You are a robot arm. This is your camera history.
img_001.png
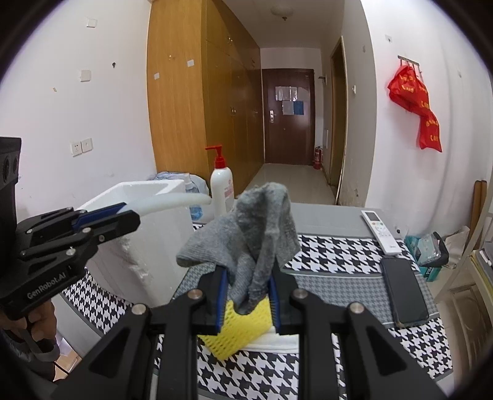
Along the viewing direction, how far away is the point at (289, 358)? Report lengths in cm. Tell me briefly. 18 cm or so.
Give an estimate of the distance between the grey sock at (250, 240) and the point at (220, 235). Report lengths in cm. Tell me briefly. Straight line: 2 cm.
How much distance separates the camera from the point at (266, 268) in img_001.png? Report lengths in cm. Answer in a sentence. I'd say 9 cm.
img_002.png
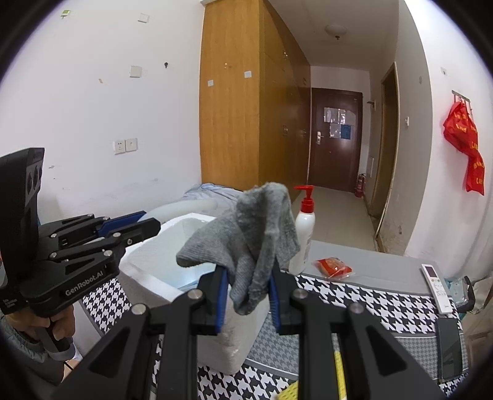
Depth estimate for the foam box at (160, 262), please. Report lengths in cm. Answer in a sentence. The foam box at (160, 262) sits about 26 cm away.
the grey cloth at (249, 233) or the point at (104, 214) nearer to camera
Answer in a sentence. The grey cloth at (249, 233) is closer to the camera.
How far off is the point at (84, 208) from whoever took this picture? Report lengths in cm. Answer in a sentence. It's 80 cm away.
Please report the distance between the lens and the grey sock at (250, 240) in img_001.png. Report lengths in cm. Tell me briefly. 10 cm, roughly.
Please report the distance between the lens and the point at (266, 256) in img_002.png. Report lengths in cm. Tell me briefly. Maybe 9 cm.
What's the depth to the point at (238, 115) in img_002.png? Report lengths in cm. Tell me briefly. Approximately 137 cm.
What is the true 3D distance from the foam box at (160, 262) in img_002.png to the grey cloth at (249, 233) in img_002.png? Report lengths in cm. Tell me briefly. Roughly 22 cm.
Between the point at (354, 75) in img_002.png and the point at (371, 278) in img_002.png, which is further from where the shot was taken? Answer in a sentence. The point at (354, 75) in img_002.png is more distant.
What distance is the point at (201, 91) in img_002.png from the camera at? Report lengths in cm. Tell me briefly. Roughly 142 cm from the viewpoint.
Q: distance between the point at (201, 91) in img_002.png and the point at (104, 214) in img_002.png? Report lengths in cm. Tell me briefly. approx 128 cm
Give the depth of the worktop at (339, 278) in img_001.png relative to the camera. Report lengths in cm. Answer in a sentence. It's 30 cm away.
